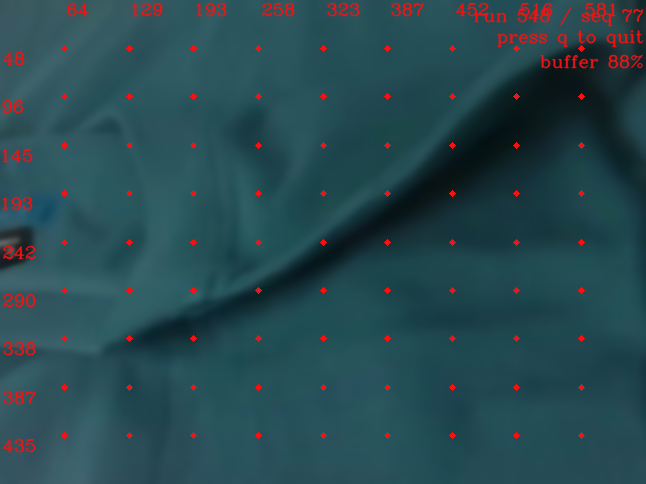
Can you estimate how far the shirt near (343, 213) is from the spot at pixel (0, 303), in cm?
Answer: 13.1
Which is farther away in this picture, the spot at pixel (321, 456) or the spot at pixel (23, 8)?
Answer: spot at pixel (23, 8)
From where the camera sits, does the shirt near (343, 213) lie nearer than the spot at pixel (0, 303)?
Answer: Yep.
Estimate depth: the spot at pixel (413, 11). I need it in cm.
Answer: 30.8
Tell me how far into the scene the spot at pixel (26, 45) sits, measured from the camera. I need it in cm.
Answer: 40.8
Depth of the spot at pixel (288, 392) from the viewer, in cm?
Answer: 26.4
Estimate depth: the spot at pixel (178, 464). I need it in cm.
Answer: 27.2
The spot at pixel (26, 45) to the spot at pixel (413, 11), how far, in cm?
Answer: 18.2
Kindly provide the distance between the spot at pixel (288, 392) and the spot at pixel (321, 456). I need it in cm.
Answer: 2.2
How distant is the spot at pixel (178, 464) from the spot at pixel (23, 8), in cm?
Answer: 23.8
